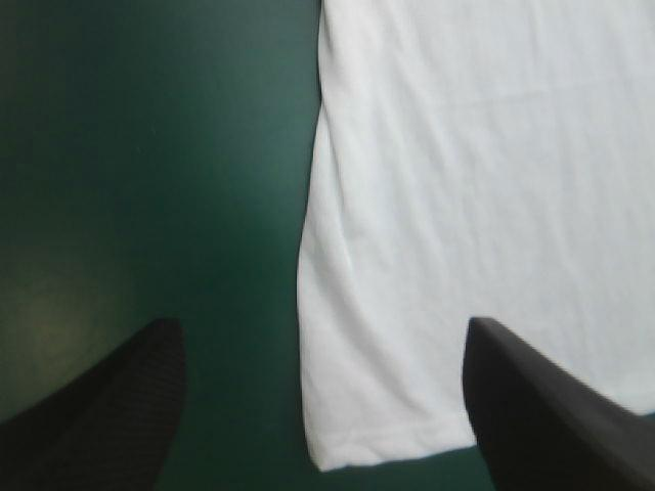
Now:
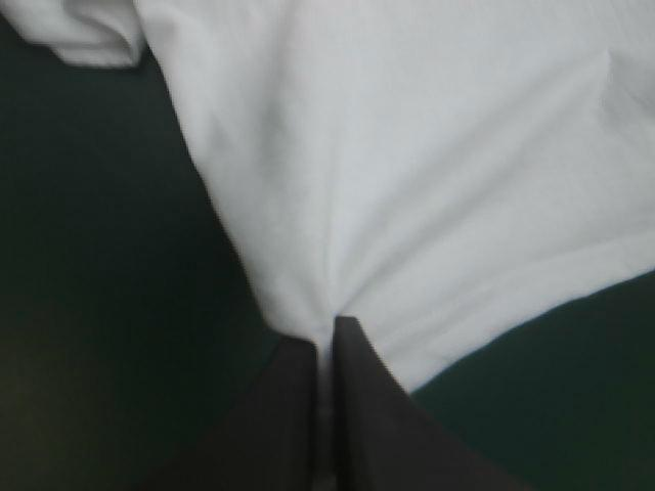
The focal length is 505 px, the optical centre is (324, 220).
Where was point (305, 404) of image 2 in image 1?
on the gripper
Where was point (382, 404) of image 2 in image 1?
on the gripper
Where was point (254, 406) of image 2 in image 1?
on the gripper
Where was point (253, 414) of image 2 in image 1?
on the gripper
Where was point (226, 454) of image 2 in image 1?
on the gripper
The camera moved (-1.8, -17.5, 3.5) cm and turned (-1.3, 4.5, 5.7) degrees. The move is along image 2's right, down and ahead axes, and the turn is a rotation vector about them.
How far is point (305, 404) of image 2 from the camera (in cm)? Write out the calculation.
Match in image 1: it moves with the camera, so can't triangulate
Depth ≈ 8.1 cm
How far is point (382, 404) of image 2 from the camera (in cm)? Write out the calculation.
Match in image 1: it moves with the camera, so can't triangulate
Depth ≈ 8.0 cm
